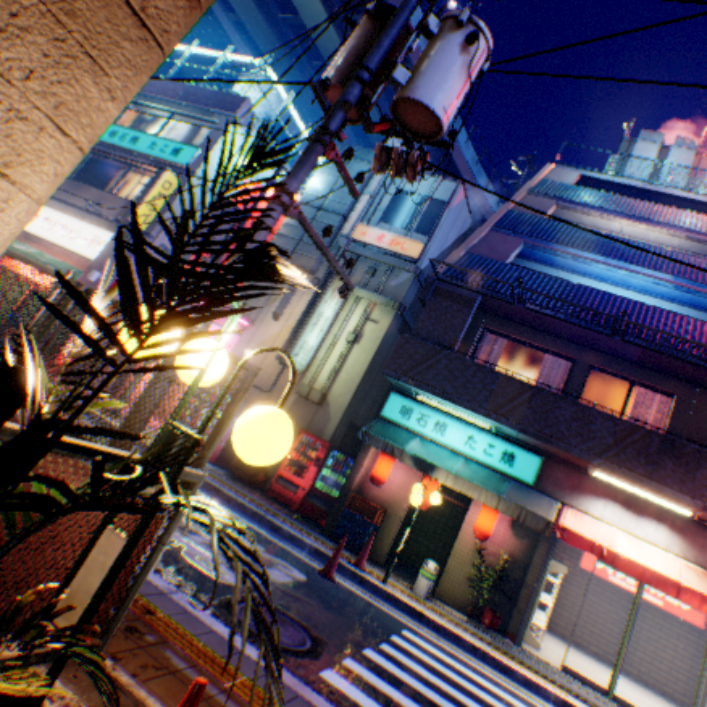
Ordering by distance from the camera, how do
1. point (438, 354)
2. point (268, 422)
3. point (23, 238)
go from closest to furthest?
point (268, 422) → point (438, 354) → point (23, 238)

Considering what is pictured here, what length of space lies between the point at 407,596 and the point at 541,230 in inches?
457

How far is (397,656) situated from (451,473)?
16.5 feet

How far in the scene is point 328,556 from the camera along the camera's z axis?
11.9m

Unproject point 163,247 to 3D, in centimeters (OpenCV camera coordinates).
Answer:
(-722, -423, 2079)

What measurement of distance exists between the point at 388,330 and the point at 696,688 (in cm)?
1188

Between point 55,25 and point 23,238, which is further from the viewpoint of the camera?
point 23,238

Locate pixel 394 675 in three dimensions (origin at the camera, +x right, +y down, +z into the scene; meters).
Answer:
(0.61, 4.18, 7.32)

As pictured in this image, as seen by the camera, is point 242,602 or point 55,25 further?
point 242,602

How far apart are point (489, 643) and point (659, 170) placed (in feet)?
65.0

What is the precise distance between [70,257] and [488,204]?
32.2 metres

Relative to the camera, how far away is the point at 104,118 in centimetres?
306

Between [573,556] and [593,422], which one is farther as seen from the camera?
[573,556]

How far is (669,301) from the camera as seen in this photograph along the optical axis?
1474 centimetres

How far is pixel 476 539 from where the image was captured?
1315cm

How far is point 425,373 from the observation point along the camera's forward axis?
13360 mm

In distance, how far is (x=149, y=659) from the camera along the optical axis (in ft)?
14.6

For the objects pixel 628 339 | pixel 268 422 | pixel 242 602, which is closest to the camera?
pixel 268 422

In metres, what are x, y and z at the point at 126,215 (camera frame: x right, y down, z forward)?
(-8.16, -5.18, 19.64)

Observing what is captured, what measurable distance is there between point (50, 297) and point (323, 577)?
302 inches

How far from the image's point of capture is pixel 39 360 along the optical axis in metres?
1.90

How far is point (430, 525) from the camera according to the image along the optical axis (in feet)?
55.4

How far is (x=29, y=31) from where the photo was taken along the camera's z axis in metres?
2.59
